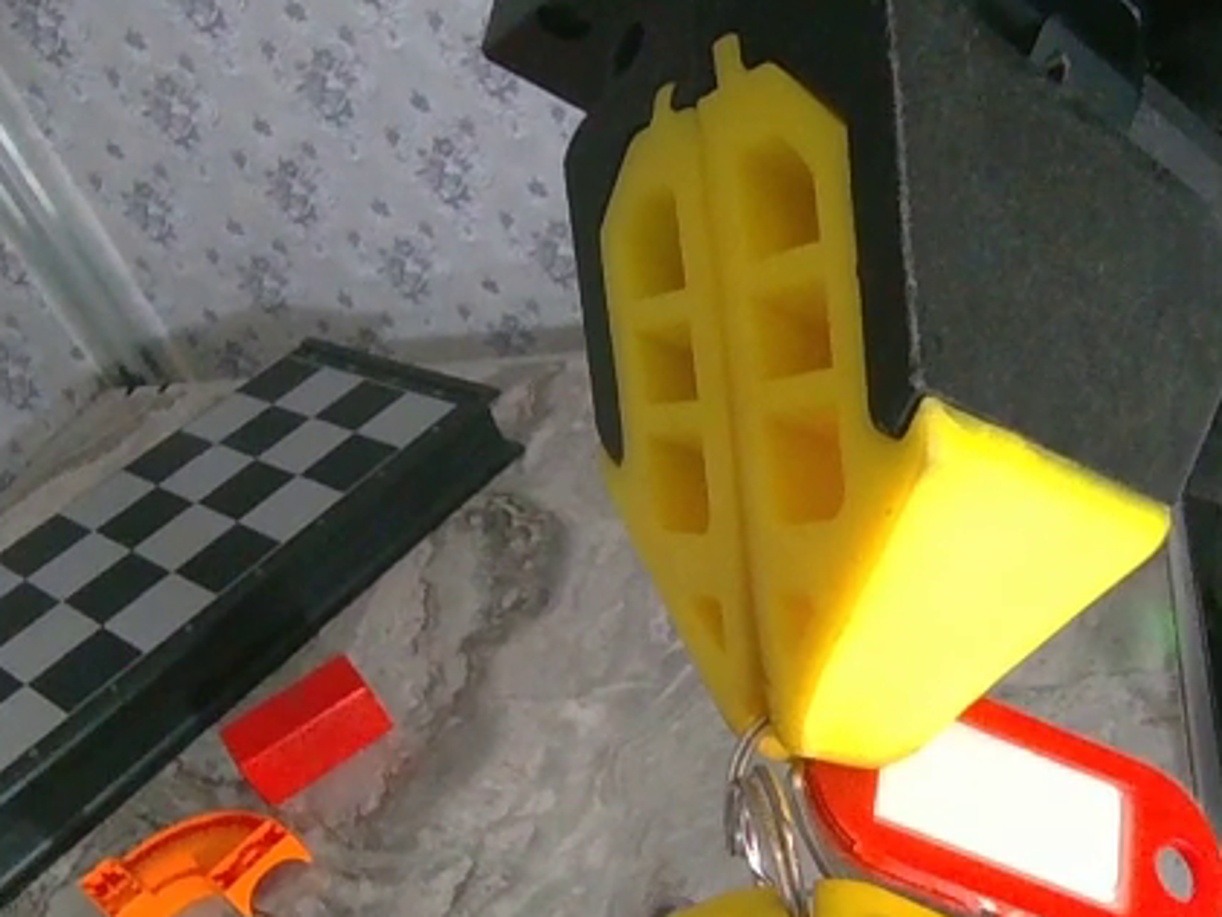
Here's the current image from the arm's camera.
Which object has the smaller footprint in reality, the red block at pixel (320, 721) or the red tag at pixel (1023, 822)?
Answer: the red tag
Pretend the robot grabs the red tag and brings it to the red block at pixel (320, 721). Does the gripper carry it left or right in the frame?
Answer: left
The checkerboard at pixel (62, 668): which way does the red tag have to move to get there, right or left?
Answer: left
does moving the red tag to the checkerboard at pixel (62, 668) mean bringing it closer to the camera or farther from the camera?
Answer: farther
